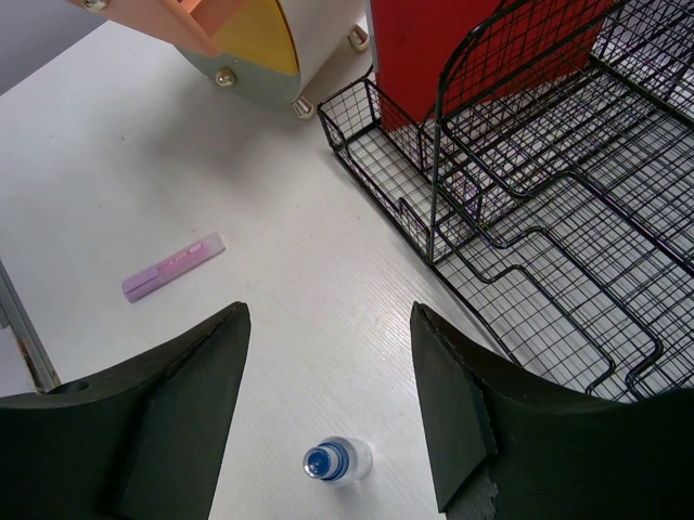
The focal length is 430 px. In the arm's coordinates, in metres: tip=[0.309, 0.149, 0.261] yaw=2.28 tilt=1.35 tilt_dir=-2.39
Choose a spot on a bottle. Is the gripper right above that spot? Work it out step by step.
Bottle: at (337, 460)
Spot straight below the gripper: (387, 410)
Offset right in the image ~ -0.023 m
Offset up in the image ~ -0.044 m
Image right, in the arm's axes = (cos(yaw), sin(yaw)) = (cos(2.28), sin(2.28)) = (-0.651, 0.759)
Image up, in the arm's axes = (-sin(yaw), cos(yaw)) = (-0.759, -0.651)
Move = offset right * image right + offset up * image up = -0.023 * (-0.651, 0.759) + (-0.044) * (-0.759, -0.651) = (0.048, 0.011) m
Goal = tip + move = (0.309, 0.149) + (0.048, 0.011) = (0.357, 0.160) m
Distance to move = sqrt(0.048**2 + 0.011**2) = 0.049 m
Lined up (within 0.02 m)? 0.049 >= 0.02, so no
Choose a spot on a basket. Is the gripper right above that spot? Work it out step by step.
Basket: at (542, 228)
Spot straight below the gripper: (387, 410)
Offset right in the image ~ 0.154 m
Offset up in the image ~ 0.161 m
Image right, in the arm's axes = (cos(yaw), sin(yaw)) = (cos(2.28), sin(2.28)) = (-0.651, 0.759)
Image up, in the arm's axes = (-sin(yaw), cos(yaw)) = (-0.759, -0.651)
Move = offset right * image right + offset up * image up = 0.154 * (-0.651, 0.759) + 0.161 * (-0.759, -0.651) = (-0.222, 0.012) m
Goal = tip + move = (0.309, 0.149) + (-0.222, 0.012) = (0.087, 0.161) m
Distance to move = sqrt((-0.222)**2 + 0.012**2) = 0.222 m
Lined up (within 0.02 m)? 0.222 >= 0.02, so no
